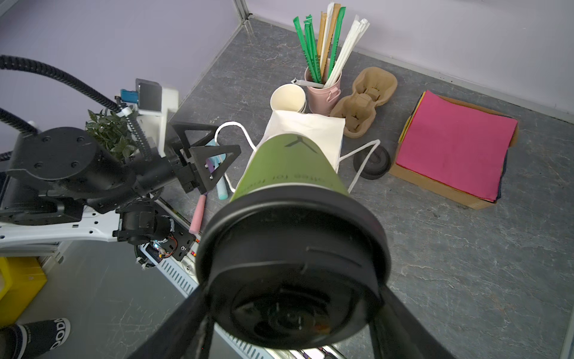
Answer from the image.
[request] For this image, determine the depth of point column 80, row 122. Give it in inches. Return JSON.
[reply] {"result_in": 22.7}
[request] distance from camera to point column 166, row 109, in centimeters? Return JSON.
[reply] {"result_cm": 26.6}
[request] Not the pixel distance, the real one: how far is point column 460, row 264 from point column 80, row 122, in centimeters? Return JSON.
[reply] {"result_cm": 103.4}
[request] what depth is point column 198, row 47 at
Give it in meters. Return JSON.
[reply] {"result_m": 0.764}
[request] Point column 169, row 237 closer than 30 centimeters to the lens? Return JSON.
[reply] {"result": false}
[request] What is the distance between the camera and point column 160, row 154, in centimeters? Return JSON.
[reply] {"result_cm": 29.3}
